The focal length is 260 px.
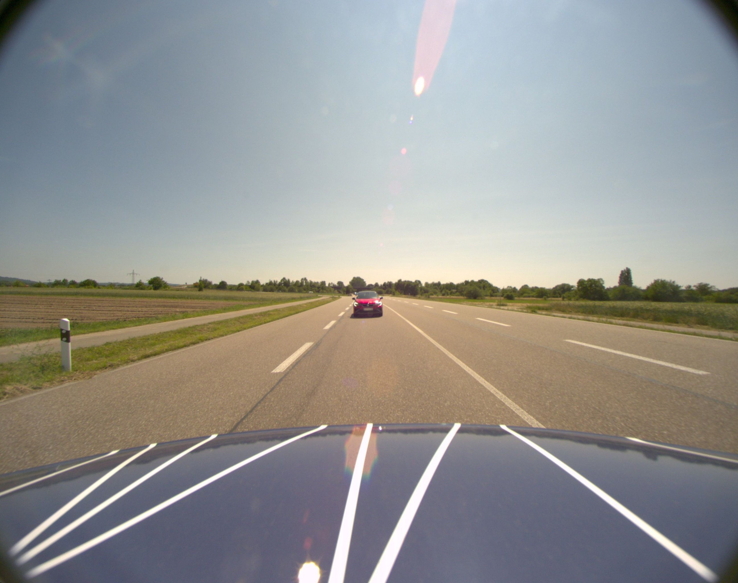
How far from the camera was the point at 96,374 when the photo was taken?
18.2 feet

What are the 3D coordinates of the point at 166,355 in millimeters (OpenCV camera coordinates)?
(-5784, 1718, 7357)

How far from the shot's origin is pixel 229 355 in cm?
720

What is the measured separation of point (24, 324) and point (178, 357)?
1905 centimetres

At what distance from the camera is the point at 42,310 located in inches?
965

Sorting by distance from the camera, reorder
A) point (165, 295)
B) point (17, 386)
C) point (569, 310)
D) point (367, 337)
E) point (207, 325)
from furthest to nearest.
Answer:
1. point (165, 295)
2. point (569, 310)
3. point (207, 325)
4. point (367, 337)
5. point (17, 386)

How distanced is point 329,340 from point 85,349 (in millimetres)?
7662

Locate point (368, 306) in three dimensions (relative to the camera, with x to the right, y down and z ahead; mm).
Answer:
(-116, 694, 15324)

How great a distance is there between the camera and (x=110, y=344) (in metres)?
9.03

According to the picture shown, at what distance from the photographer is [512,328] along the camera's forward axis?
10.4 metres

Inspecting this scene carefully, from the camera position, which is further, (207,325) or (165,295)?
(165,295)

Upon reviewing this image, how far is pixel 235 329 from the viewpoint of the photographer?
43.2ft

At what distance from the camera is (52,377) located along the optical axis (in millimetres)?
5224

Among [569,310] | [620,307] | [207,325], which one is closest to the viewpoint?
[207,325]

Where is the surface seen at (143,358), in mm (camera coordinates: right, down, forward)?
(-5857, 1661, 6680)

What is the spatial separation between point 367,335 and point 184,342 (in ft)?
22.9

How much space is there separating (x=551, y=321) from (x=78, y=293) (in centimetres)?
8272

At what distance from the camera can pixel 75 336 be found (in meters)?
10.5

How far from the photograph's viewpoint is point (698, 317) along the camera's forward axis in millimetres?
15227

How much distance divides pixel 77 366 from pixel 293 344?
528 centimetres

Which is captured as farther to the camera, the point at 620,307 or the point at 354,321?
the point at 620,307

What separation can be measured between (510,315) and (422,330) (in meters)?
7.79

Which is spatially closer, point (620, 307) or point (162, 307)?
point (620, 307)
